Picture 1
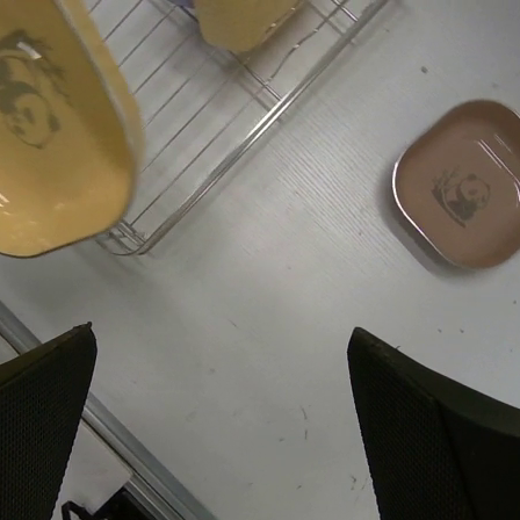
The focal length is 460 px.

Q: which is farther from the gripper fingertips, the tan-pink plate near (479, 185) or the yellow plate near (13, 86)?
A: The tan-pink plate.
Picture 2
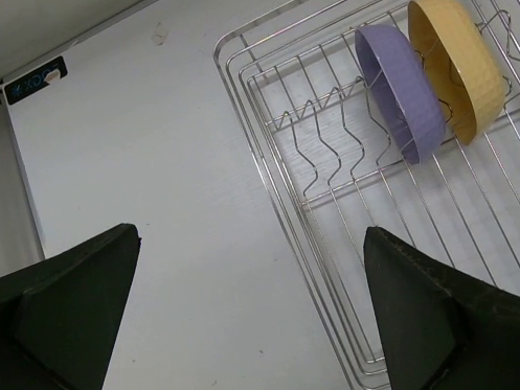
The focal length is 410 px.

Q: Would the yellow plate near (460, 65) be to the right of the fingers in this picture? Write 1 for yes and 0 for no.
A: 1
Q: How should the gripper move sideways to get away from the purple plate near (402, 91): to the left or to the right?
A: Left.
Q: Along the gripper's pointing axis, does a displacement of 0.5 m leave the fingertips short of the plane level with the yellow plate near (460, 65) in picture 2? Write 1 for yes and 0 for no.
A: 0
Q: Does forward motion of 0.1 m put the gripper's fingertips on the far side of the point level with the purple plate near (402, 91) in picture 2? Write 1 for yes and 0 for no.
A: 0
